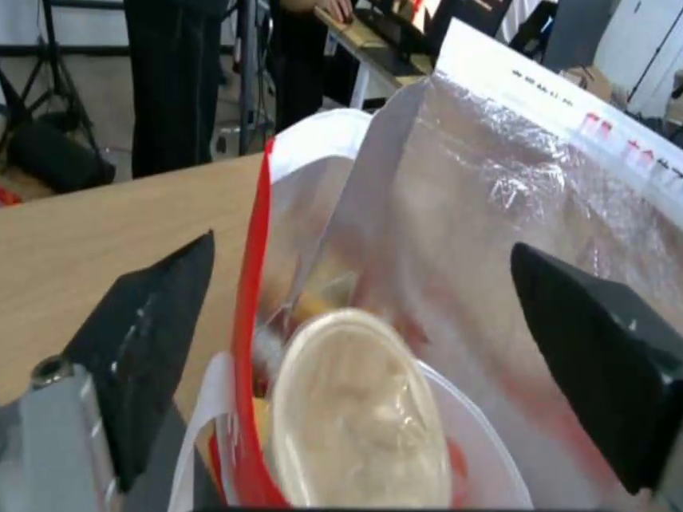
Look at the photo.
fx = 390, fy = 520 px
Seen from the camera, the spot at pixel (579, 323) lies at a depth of 0.1m.
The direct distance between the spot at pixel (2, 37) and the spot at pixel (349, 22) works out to 2.0m.
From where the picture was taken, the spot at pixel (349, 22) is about 1.6m away.
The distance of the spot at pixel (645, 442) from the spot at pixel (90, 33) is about 2.8m.
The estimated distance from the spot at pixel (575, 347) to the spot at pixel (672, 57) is 5.0m.
